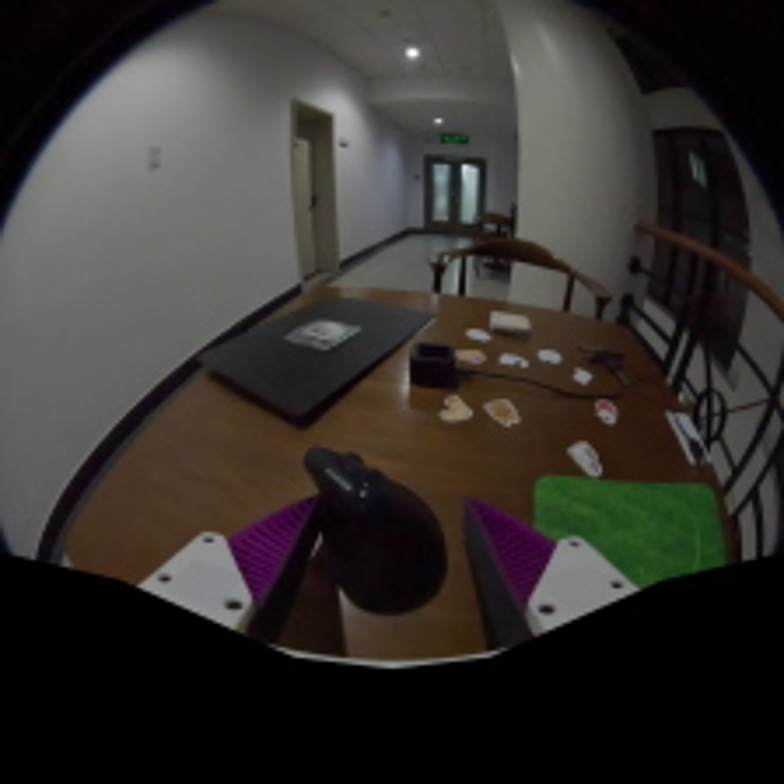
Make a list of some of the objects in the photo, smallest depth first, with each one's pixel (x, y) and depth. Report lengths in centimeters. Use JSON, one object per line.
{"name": "small sticker", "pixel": [603, 411], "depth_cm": 30.5}
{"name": "small sticker", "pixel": [502, 411], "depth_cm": 30.9}
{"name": "small sticker", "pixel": [453, 411], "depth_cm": 31.1}
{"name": "black box with cable", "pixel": [432, 365], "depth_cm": 33.5}
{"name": "black laptop", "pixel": [295, 365], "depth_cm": 36.3}
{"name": "white box", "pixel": [502, 323], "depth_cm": 45.5}
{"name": "wooden chair", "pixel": [509, 250], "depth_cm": 110.8}
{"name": "glass double door", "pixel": [456, 187], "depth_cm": 544.8}

